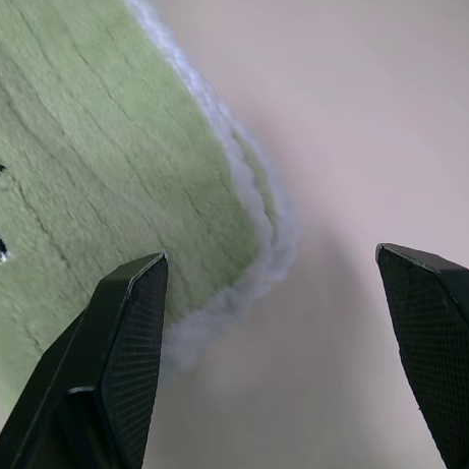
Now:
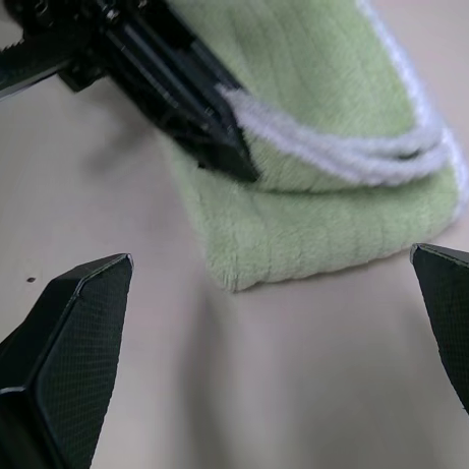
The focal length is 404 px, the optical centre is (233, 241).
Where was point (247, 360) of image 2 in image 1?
out of view
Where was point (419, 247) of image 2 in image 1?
on the gripper
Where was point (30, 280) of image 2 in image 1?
out of view
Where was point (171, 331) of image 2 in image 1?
out of view
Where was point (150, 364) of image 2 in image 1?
out of view
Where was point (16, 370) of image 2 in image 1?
on the gripper
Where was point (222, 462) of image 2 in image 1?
out of view
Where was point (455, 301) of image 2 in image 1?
on the gripper
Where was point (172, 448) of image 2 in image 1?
out of view
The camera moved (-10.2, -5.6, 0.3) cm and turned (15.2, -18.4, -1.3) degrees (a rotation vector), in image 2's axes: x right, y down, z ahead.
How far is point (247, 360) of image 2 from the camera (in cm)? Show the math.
Match in image 1: out of view, so can't triangulate
Estimated depth ≈ 14.1 cm
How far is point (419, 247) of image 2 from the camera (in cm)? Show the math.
Match in image 1: it moves with the camera, so can't triangulate
Estimated depth ≈ 10.2 cm
